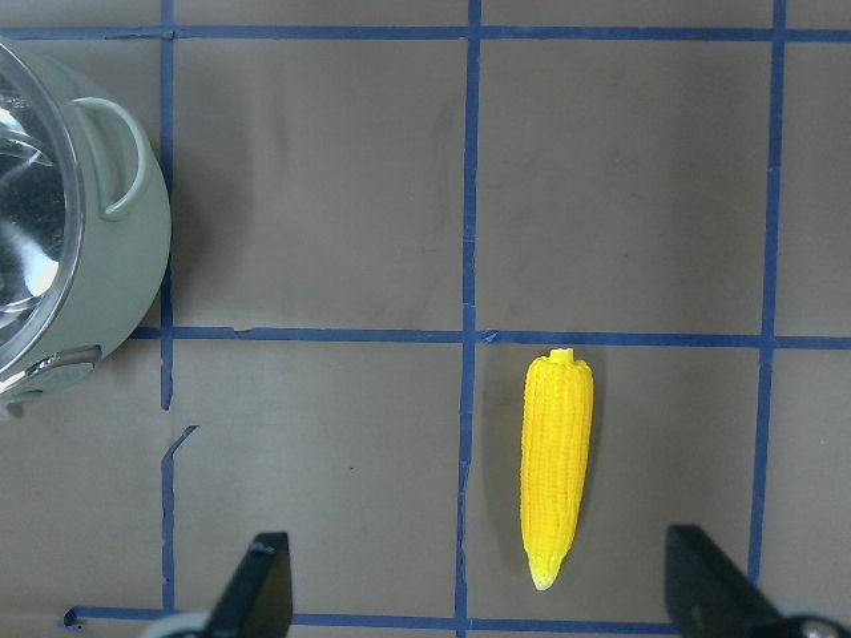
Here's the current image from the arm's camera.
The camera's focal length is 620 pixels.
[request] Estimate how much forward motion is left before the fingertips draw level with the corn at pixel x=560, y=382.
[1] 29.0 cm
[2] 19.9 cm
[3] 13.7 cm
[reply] 1
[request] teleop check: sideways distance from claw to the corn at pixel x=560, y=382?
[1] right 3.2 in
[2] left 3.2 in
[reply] 1
